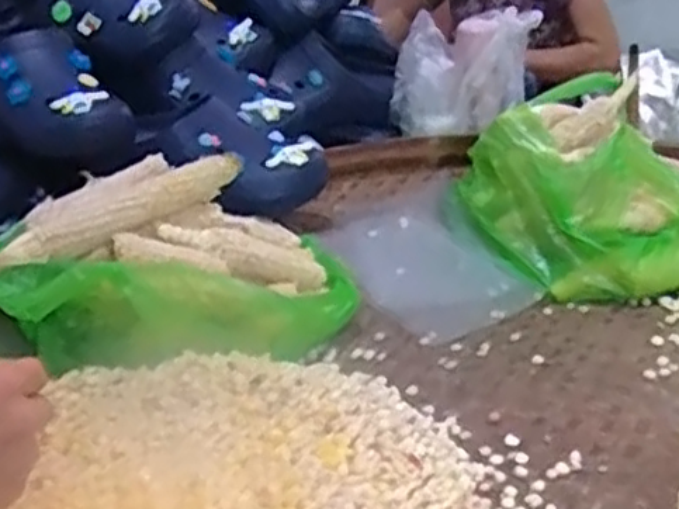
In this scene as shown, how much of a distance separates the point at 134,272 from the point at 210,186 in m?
0.138

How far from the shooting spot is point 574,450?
0.658 metres

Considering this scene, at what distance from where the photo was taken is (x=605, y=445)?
66.6cm

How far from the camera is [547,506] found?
60.6 centimetres

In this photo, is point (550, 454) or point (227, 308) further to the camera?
point (227, 308)

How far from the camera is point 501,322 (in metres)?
0.899

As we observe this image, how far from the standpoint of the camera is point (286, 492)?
585mm

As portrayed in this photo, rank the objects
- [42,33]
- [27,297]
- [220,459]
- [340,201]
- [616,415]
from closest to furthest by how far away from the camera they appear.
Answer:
[220,459] < [616,415] < [27,297] < [42,33] < [340,201]

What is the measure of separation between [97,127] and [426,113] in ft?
1.569

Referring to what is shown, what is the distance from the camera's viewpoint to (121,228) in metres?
0.801

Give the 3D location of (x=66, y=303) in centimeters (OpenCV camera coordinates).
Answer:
(-23.4, 4.2, 77.4)

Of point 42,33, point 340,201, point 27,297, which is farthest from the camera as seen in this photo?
point 340,201

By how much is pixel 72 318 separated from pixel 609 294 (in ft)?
1.730

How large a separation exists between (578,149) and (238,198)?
40.3 cm

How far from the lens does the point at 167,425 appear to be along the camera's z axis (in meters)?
0.687

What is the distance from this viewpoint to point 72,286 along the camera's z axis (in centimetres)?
76.9

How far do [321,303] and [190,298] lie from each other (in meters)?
0.118

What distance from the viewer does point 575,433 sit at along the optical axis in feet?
2.240

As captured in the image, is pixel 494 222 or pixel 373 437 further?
pixel 494 222

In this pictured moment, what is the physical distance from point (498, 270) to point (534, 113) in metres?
0.220

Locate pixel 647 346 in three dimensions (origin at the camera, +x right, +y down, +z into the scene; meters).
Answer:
(0.283, 0.085, 0.815)

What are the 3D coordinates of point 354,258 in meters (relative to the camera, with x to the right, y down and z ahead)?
(0.017, 0.004, 0.999)

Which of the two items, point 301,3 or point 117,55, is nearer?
point 117,55
